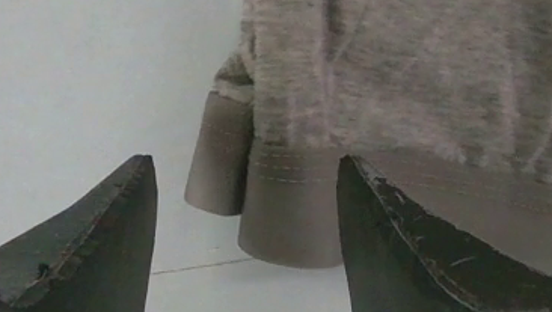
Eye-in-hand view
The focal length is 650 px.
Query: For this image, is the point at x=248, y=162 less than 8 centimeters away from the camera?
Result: No.
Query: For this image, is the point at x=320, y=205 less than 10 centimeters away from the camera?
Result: No.
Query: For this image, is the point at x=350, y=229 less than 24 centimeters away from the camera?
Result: Yes.
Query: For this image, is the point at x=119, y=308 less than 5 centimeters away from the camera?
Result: No.
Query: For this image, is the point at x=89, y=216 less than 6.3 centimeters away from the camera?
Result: No.
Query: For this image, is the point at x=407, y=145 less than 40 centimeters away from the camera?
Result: Yes.
